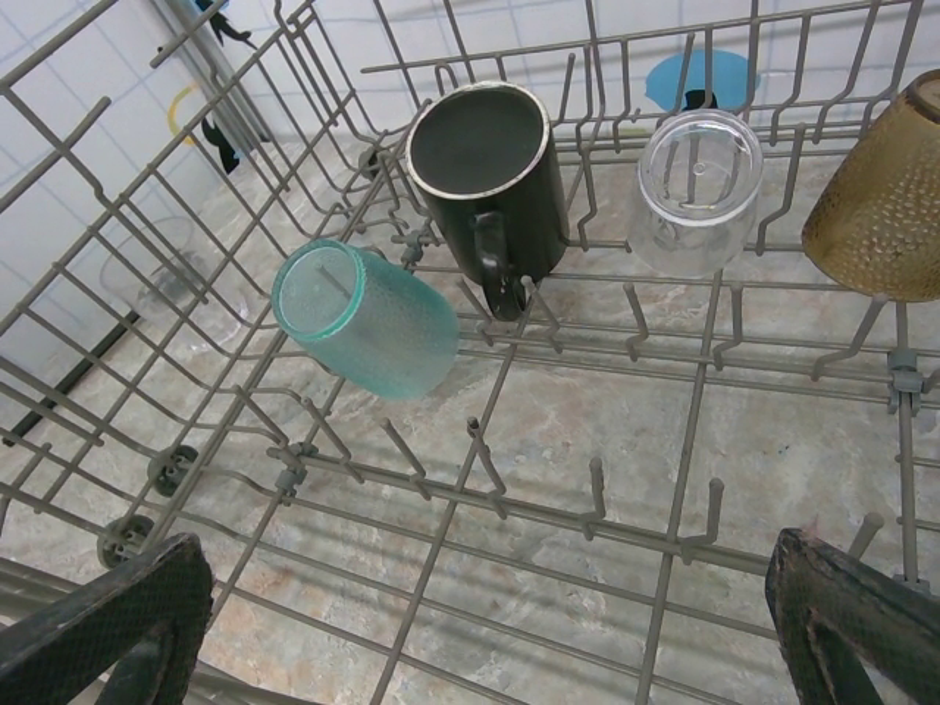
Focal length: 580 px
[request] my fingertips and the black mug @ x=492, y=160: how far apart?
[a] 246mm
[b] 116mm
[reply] [a] 246mm
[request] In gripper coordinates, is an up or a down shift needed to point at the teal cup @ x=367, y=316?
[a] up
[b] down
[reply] [b] down
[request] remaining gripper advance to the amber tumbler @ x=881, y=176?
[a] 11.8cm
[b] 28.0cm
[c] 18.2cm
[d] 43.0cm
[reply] [c] 18.2cm
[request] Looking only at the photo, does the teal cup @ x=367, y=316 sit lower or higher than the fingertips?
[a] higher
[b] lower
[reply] [a] higher
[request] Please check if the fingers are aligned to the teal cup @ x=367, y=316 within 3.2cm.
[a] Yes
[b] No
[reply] [b] No
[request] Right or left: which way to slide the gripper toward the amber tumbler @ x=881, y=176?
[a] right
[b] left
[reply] [a] right
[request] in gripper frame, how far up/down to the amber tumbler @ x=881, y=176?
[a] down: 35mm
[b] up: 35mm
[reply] [b] up: 35mm
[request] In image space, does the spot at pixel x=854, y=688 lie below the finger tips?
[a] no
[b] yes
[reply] [b] yes
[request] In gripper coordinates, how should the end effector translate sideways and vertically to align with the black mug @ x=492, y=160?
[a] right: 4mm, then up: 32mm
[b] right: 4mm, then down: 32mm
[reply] [a] right: 4mm, then up: 32mm
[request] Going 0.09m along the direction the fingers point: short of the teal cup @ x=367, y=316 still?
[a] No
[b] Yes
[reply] [b] Yes
